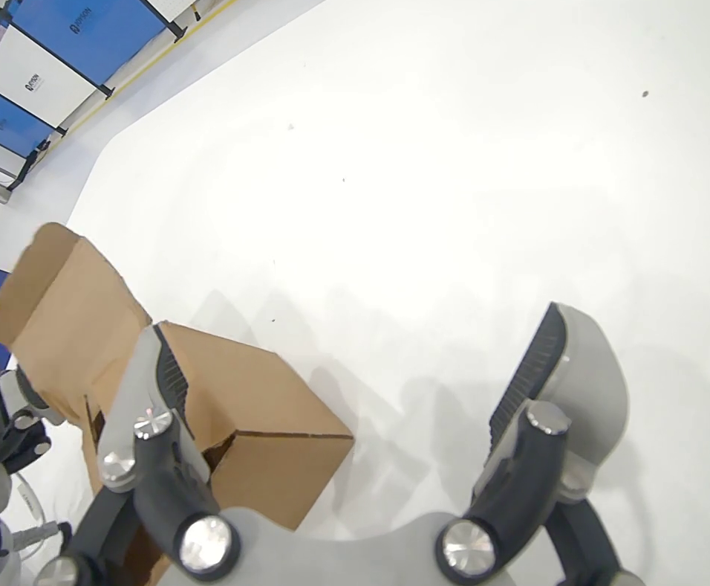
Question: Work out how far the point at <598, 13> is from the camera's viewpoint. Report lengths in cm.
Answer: Its depth is about 21.1 centimeters.

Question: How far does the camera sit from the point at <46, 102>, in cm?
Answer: 386.6 centimeters, roughly.

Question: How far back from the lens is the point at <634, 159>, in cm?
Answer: 16.8 centimeters.

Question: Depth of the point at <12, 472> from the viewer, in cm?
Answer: It's about 17.5 centimeters away.

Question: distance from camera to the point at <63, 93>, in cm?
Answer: It's 381.8 centimeters away.

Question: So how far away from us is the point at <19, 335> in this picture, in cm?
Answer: The depth is 19.0 centimeters.

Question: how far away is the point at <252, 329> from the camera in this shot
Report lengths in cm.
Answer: Approximately 24.8 centimeters.

